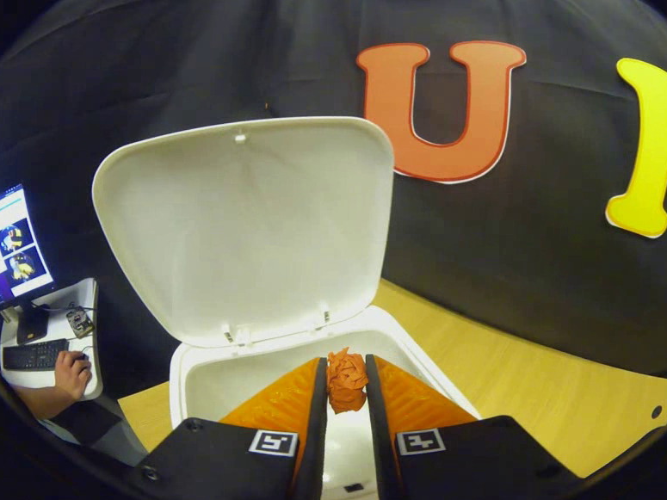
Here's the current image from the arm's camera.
> depth of pixel (393, 66)
Reply in plain English.
Seen from the camera, pixel (393, 66) lies at a depth of 44 centimeters.
> Which sits in front relative to the camera, the orange crumpled paper seen at (348, 379) or the raised lid seen at (244, 222)? Reply in plain English.
Comparing the orange crumpled paper seen at (348, 379) with the raised lid seen at (244, 222), the nearer to the camera is the orange crumpled paper.
> Where along the depth axis is pixel (210, 308), counting from the camera? Reply in plain English.
The distance from the camera to pixel (210, 308) is 21 centimeters.
> Hey, which is nearer the camera, pixel (141, 225) or pixel (309, 51)? Reply in plain English.
Of pixel (309, 51) and pixel (141, 225), the one nearer the lens is pixel (141, 225).
> How much distance separates the camera from pixel (317, 420)? Reply in plain English.
The image puts pixel (317, 420) at a depth of 9 centimeters.
> What's the z-distance of pixel (455, 36) from the camera? Reply in plain English.
The estimated depth of pixel (455, 36) from the camera is 32 centimeters.
> Give me the depth of pixel (581, 304). Reply in plain English.
Looking through the camera, pixel (581, 304) is about 35 centimeters away.
